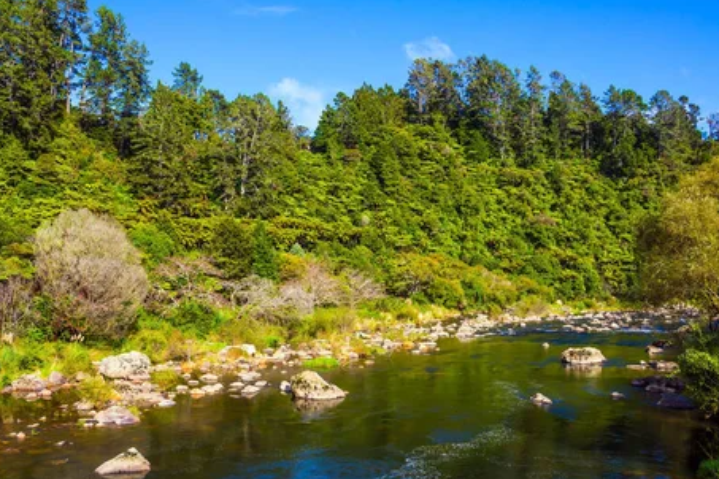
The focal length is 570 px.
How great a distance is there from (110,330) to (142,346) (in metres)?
1.89

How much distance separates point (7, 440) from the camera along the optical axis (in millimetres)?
17191

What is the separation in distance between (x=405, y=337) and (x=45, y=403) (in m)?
24.6

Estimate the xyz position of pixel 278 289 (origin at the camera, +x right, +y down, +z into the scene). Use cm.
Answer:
(-577, 357, 3999)

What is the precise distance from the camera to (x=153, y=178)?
50993 mm

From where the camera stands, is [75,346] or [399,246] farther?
[399,246]

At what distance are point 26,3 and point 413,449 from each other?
202 ft

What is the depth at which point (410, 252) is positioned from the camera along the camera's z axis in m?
62.2

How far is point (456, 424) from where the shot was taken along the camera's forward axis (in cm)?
2008

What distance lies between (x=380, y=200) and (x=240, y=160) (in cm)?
1881

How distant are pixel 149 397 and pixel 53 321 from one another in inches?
377

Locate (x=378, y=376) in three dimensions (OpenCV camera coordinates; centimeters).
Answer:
(93, 682, 2802)

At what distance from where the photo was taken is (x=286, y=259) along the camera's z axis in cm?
4545

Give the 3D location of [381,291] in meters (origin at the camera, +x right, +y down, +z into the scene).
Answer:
(1.95, 4.61, 50.51)

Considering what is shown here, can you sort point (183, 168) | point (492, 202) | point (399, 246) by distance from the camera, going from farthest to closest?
point (492, 202), point (399, 246), point (183, 168)

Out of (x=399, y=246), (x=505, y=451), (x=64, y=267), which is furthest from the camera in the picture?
(x=399, y=246)

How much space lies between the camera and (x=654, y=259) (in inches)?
1065

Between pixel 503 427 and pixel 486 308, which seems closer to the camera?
pixel 503 427

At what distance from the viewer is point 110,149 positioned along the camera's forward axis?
58993 mm

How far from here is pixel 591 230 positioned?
79636 millimetres

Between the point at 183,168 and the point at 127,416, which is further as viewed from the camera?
the point at 183,168

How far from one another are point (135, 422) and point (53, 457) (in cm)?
390

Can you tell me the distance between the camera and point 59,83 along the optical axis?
60701 millimetres
